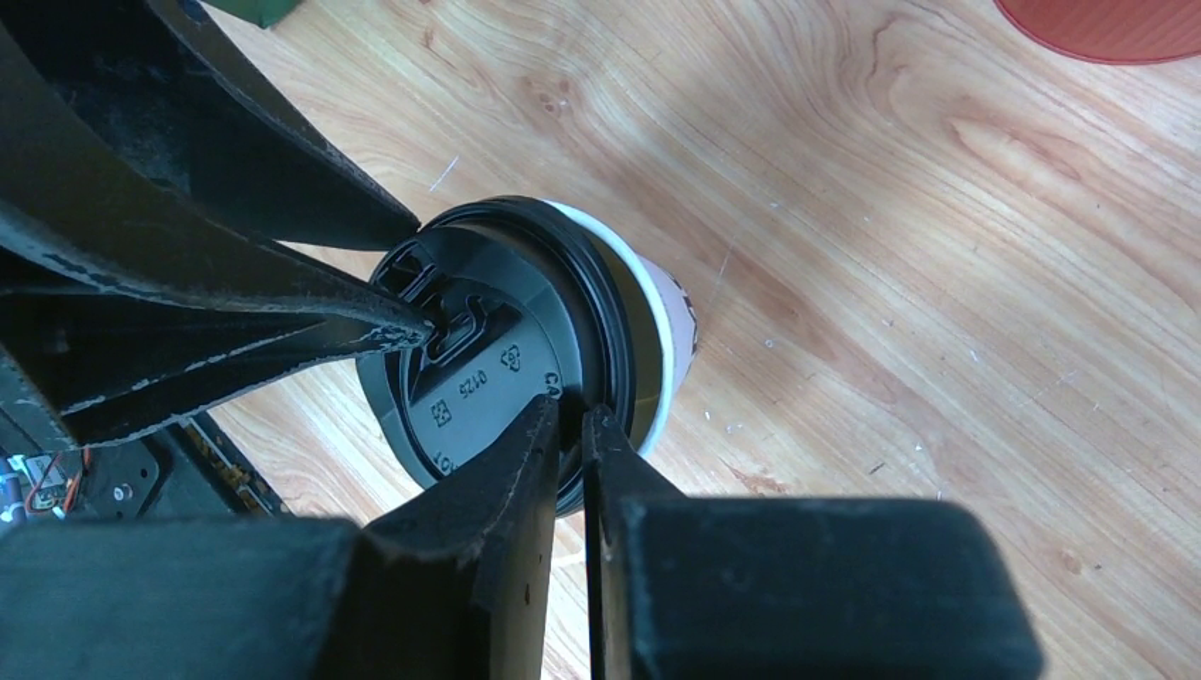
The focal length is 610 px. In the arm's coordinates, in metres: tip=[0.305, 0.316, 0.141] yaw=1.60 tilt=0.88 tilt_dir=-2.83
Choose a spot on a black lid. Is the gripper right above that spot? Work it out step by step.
Black lid: pixel (502, 269)
Where the gripper would land: (570, 410)
Error right in the picture ≈ -0.017 m
Error up in the picture ≈ 0.035 m
Picture right, in the arm's axes = (cos(yaw), sin(yaw)) = (cos(1.60), sin(1.60)) = (-0.029, 1.000)
Picture up, in the arm's axes = (-sin(yaw), cos(yaw)) = (-1.000, -0.029)
Move = error right · picture right + error up · picture up = -0.017 · (-0.029, 1.000) + 0.035 · (-1.000, -0.029) = (-0.035, -0.018) m
Target = tip + move = (0.305, 0.316) + (-0.035, -0.018) = (0.270, 0.298) m
Length of the move = √((-0.035)² + (-0.018)²) = 0.039 m
Lined up (within 0.02 m)? 0.039 ≥ 0.02, so no
